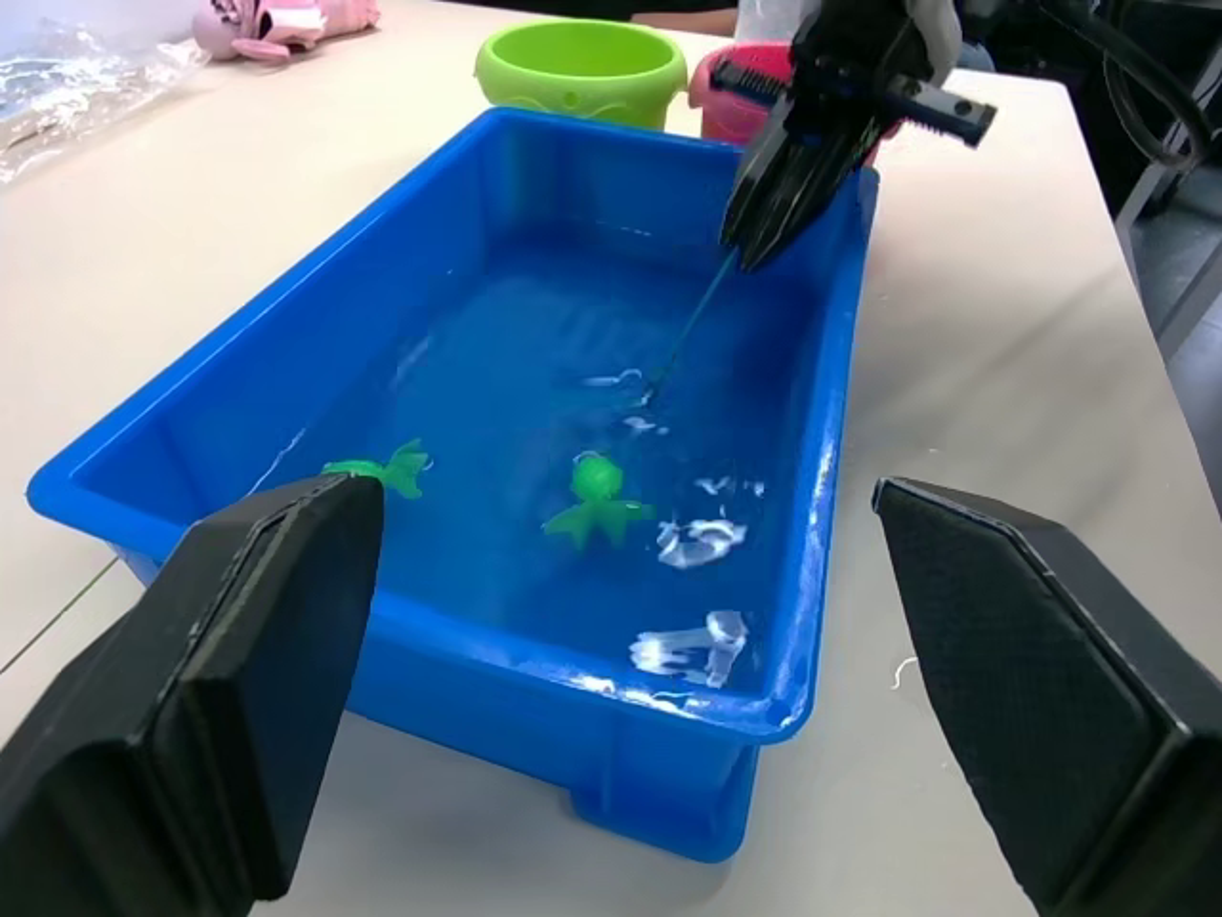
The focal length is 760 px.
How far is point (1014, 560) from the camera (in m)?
0.071
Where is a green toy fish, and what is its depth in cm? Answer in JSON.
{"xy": [596, 476], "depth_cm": 27.3}
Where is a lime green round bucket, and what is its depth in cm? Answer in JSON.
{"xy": [617, 56], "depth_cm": 49.4}
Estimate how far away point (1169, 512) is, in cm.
31.4
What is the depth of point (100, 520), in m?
0.188
